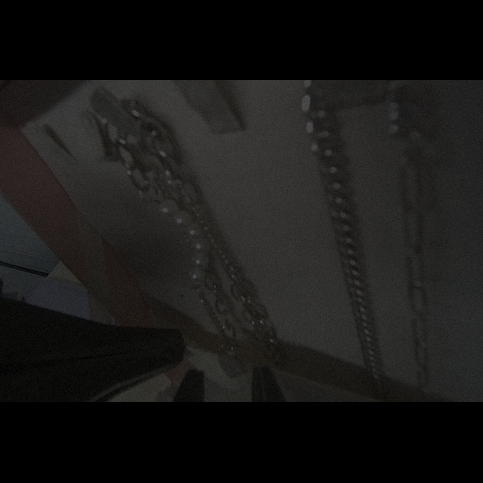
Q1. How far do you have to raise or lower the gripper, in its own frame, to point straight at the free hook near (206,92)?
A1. up by 82 mm

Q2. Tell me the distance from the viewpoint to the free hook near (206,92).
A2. about 62 mm

